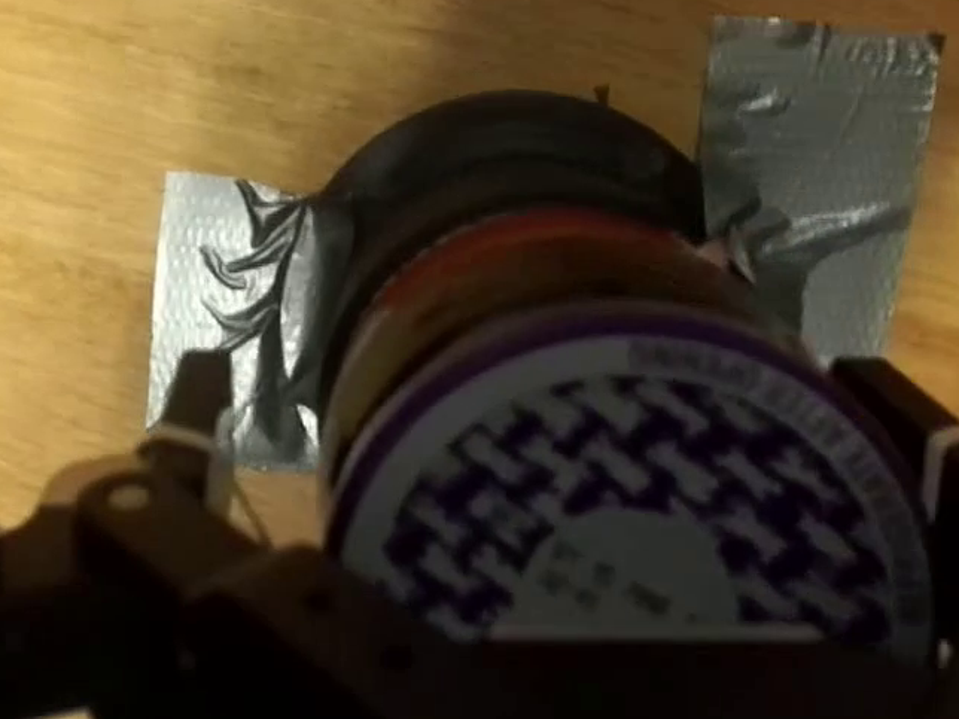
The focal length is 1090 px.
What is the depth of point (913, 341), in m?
0.25
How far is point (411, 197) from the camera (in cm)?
23.2
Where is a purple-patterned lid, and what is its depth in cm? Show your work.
Pixel: (617, 478)
Opposite edges: (349, 460), (909, 487)
Size in the image = √((909 − 349)² + (487 − 460)²) = 561 px
Actual size ≈ 6.2 cm
Depth = focal length × actual size ÷ size in the image = 1090 × 6.2 ÷ 561 = 12.0 cm
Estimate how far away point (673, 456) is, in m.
0.12
